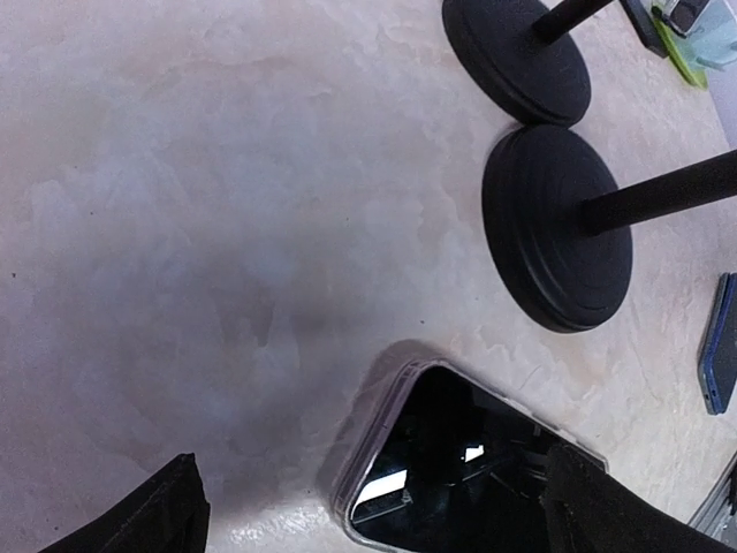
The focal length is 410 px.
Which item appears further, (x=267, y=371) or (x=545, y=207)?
(x=545, y=207)

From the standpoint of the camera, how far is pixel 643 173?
262mm

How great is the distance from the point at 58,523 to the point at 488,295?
19.3 cm

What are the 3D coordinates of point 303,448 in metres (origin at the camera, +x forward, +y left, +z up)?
(0.131, 0.023, -0.059)

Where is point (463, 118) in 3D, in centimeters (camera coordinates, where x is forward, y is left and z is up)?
(18.5, -4.6, 7.7)

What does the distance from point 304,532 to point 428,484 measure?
50 millimetres

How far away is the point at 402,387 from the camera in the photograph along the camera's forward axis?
14.3 cm

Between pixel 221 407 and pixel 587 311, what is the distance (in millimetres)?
169

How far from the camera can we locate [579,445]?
0.618 feet

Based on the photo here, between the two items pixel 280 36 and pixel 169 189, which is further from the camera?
pixel 280 36

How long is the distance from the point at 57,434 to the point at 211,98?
0.130 meters

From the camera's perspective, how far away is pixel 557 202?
0.181 meters

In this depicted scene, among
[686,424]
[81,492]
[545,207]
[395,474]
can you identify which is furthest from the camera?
[686,424]

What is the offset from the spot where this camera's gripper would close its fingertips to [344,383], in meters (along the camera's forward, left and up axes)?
(0.047, 0.010, 0.013)

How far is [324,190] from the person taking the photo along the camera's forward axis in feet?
0.488

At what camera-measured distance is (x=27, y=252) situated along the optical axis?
0.101m

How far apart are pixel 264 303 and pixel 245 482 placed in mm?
62

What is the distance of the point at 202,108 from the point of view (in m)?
0.133

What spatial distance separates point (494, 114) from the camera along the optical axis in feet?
0.640

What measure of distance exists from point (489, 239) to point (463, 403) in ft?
0.242

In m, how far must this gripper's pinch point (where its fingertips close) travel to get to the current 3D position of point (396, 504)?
0.052

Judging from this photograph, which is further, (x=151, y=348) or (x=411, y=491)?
(x=411, y=491)

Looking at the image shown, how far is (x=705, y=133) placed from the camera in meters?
0.385

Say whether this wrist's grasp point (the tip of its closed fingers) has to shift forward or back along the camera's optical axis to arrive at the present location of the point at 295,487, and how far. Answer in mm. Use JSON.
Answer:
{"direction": "forward", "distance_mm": 33}

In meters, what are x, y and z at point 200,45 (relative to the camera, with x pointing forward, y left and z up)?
(0.135, 0.068, 0.093)

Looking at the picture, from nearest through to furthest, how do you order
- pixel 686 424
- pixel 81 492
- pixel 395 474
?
pixel 81 492, pixel 395 474, pixel 686 424

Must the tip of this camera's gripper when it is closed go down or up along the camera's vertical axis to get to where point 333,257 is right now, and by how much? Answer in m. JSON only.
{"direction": "up", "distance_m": 0.058}
